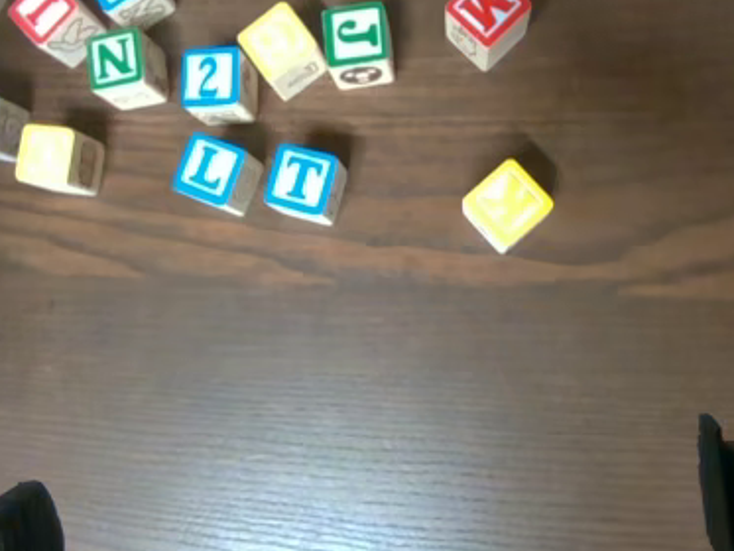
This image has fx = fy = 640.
Lateral shift needed to align the end effector with the yellow block near 508,205?
A: 6.5 centimetres right
B: 6.5 centimetres left
Answer: A
